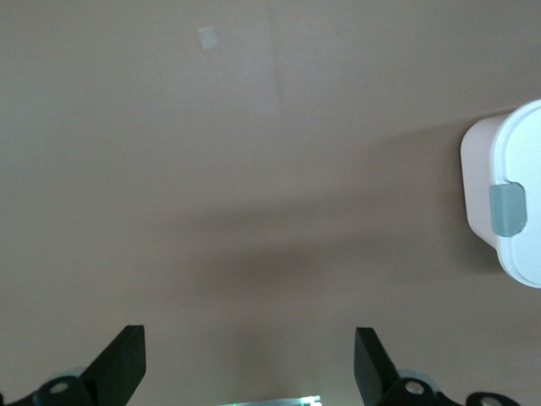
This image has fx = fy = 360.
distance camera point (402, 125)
540 mm
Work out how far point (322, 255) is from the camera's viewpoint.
597 mm
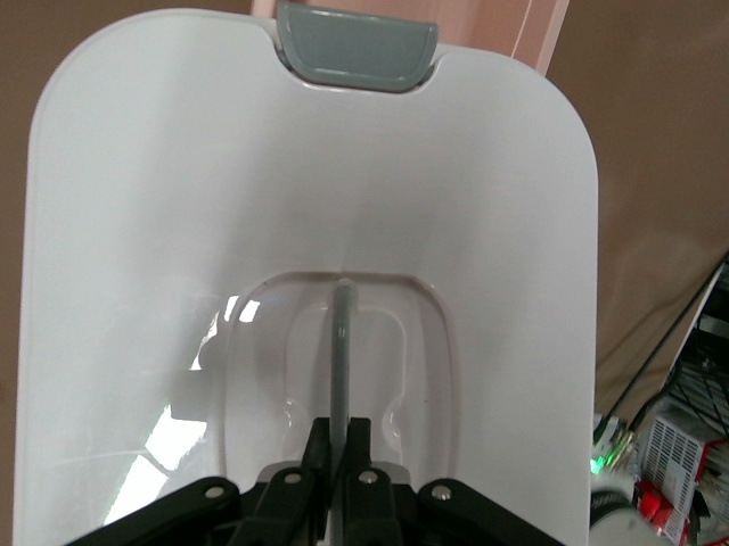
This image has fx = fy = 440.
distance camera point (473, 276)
193 mm
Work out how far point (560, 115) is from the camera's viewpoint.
186 mm
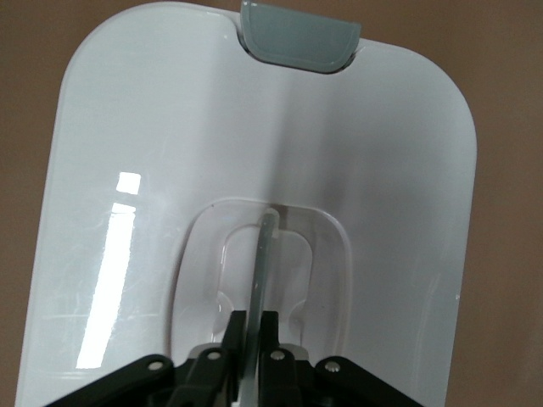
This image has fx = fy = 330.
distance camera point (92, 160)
165 mm
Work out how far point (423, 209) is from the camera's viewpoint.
194 mm
